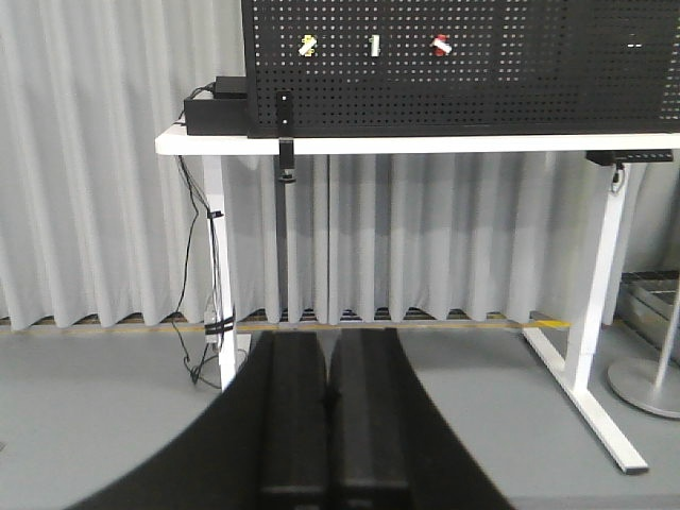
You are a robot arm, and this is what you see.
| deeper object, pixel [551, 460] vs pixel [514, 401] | pixel [514, 401] |
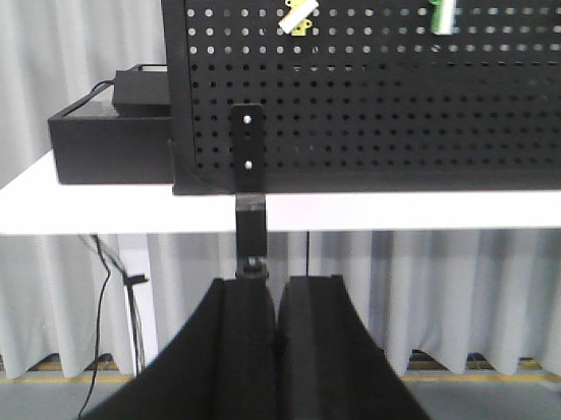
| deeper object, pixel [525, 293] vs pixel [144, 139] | pixel [525, 293] |
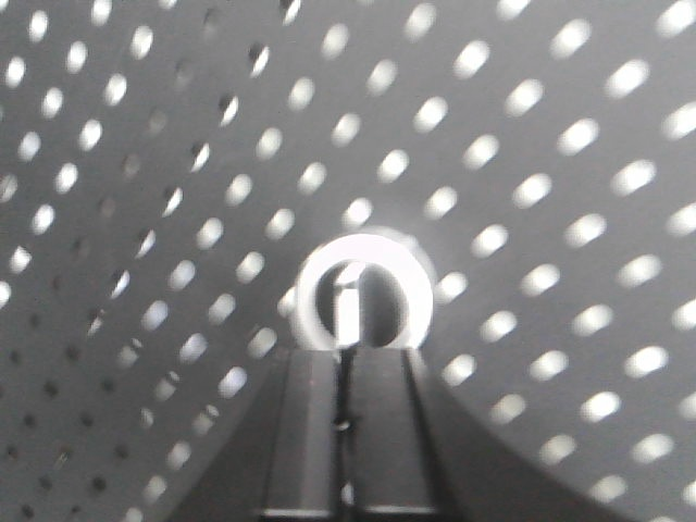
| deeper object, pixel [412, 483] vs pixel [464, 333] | pixel [464, 333] |
